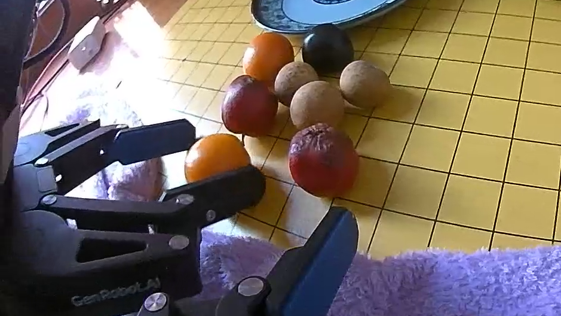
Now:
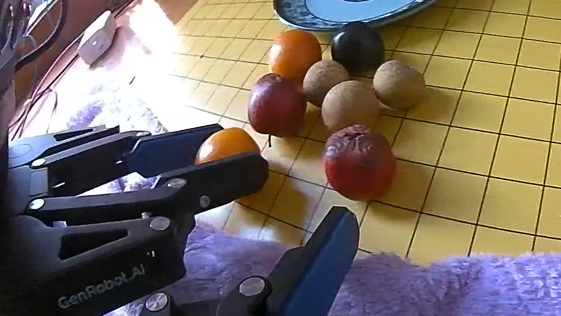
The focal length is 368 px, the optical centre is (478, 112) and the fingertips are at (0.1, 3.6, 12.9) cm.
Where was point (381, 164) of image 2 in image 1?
[343, 162]
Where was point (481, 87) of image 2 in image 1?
[446, 85]
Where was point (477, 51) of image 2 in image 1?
[443, 50]
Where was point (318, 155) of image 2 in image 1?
[286, 154]
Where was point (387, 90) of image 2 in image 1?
[351, 89]
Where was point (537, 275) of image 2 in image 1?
[490, 270]
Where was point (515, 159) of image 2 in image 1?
[476, 156]
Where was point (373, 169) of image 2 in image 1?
[336, 166]
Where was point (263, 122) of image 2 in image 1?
[235, 123]
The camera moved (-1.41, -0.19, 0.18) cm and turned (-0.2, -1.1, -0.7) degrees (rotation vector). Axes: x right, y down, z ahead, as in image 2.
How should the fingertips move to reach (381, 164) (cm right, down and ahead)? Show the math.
Same point in image 1: (343, 162)
Lens distortion: too large to triangulate
Depth ~ 13.6 cm
Right of the camera = (x - centre x) * depth / focal length = (381 - 478) * 13.6 / 368 = -3.6 cm
Down from the camera = (y - centre y) * depth / focal length = (164 - 112) * 13.6 / 368 = 1.9 cm
Offset = (right, down, depth) - fingertips = (-3.6, 1.9, 13.6) - (0.1, 3.6, 12.9) = (-3.7, -1.7, 0.7) cm
Would closing now pinch that exact spot? maybe
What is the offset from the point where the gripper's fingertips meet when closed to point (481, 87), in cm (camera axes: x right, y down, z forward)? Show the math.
Same point in image 1: (446, 85)
Lens distortion: small
Without the rotation = (446, 85) rotated by (0.2, 1.1, 0.7) degrees = (453, 83)
Shift in x = 453 - 481 = -28 px
Pixels from centre = 453 - 478 = -25 px
Depth = (focal length * move right - pixels from centre * move ahead) / shift = (368 * (-1.41) - (-25) * 0.18) / (-28) = (-518.88 - (-4.5)) / (-28) = -514.38 / (-28) = 18.4 cm
Right of the camera = (x - centre x) * depth / focal length = (481 - 478) * 18.4 / 368 = 0.1 cm
Down from the camera = (y - centre y) * depth / focal length = (87 - 112) * 18.4 / 368 = -1.2 cm
Offset = (right, down, depth) - fingertips = (0.1, -1.2, 18.4) - (0.1, 3.6, 12.9) = (0.0, -4.8, 5.5) cm
Would closing now pinch that exact spot? no
